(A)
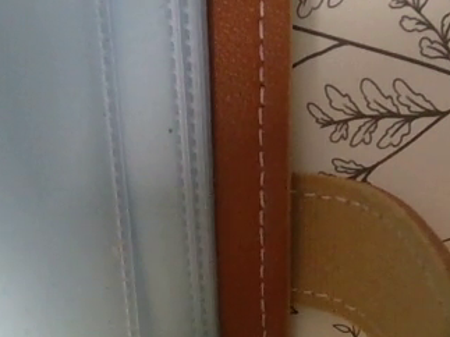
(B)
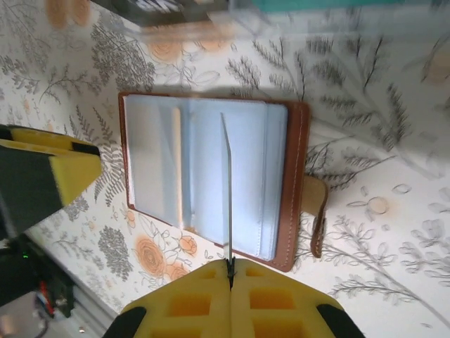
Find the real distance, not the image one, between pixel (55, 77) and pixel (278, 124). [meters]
Somewhere around 0.260 m.
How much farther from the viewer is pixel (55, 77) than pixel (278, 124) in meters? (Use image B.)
Around 0.138 m deeper.
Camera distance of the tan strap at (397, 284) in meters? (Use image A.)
I'd say 0.073 m.
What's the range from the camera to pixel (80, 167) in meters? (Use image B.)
Approximately 0.186 m.
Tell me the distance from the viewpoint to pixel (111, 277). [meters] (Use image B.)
About 0.312 m from the camera.
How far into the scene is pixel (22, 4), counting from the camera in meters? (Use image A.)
About 0.078 m.
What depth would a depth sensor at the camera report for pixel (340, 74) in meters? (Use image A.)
Maybe 0.078 m.
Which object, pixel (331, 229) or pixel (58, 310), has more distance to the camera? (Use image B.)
Pixel (58, 310) is more distant.
